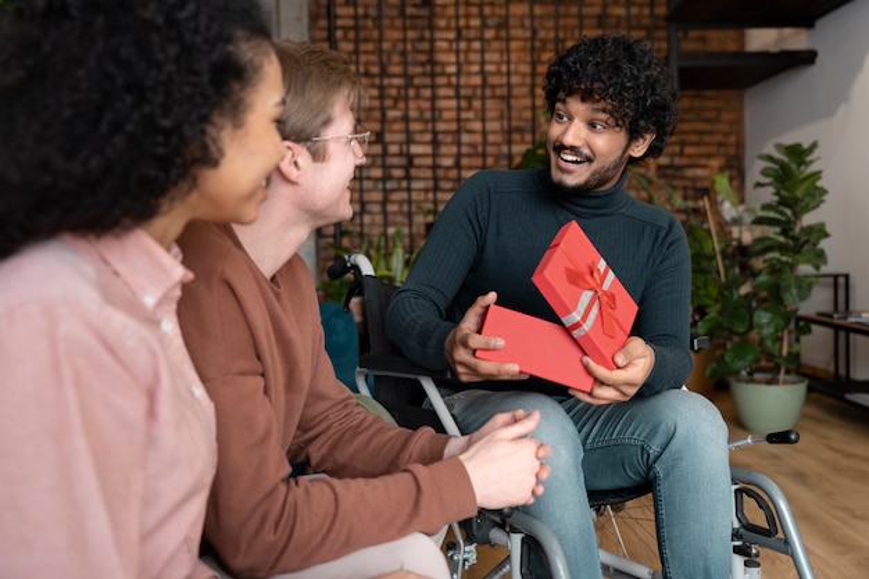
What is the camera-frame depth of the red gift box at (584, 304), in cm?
129.7
